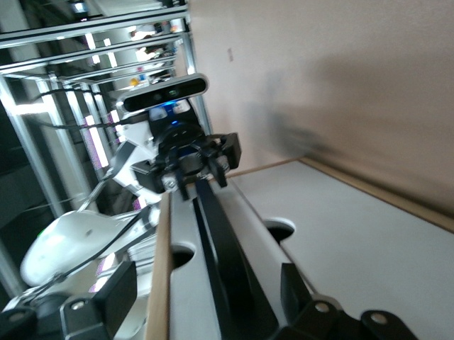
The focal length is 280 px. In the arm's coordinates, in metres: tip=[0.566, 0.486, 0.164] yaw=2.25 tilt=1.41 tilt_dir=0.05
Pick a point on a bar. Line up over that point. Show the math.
Bar: pixel (220, 248)
Spot straight below the gripper: (443, 197)
Error right in the picture ≈ -0.005 m
Error up in the picture ≈ 0.024 m, ignoring height (the point only appears below the landing spot because of the viewpoint)
Picture right, in the arm's axes = (cos(yaw), sin(yaw)) = (cos(2.25), sin(2.25)) = (-0.628, 0.778)
Picture up, in the arm's axes = (-sin(yaw), cos(yaw)) = (-0.778, -0.628)
Move = error right * picture right + error up * picture up = -0.005 * (-0.628, 0.778) + 0.024 * (-0.778, -0.628) = (-0.016, -0.019) m
New position = tip + move = (0.566, 0.486) + (-0.016, -0.019) = (0.550, 0.467) m
Distance to move = sqrt((-0.016)^2 + (-0.019)^2) = 0.025 m
Lined up before the move (within 0.02 m)? 0.025 >= 0.02, so no
